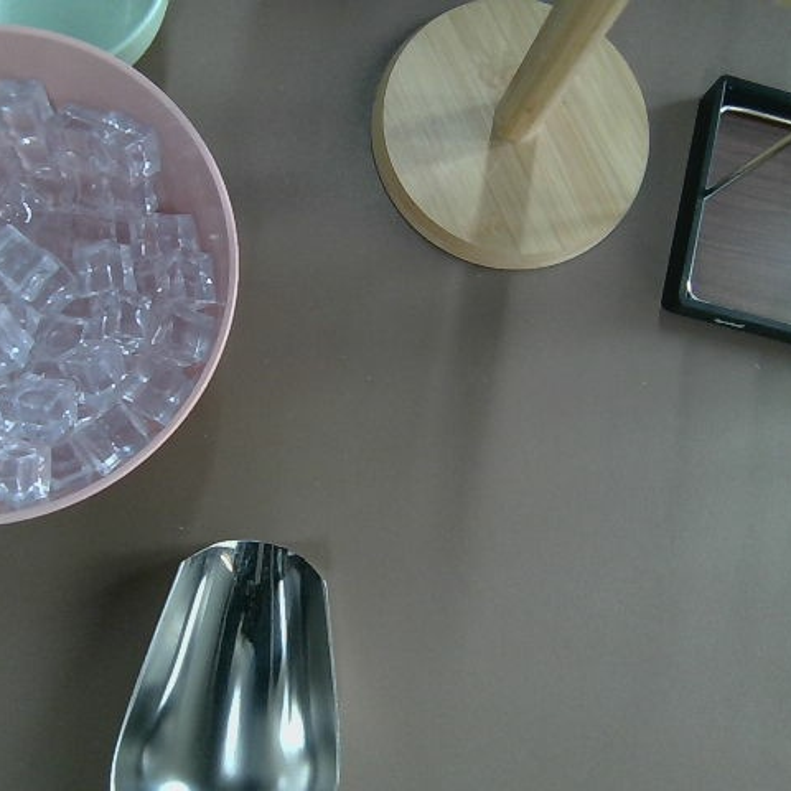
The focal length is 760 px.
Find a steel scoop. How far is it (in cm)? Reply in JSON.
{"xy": [231, 709], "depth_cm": 33.8}
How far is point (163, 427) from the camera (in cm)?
29.0
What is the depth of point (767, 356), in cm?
40.4
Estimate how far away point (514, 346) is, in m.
0.40
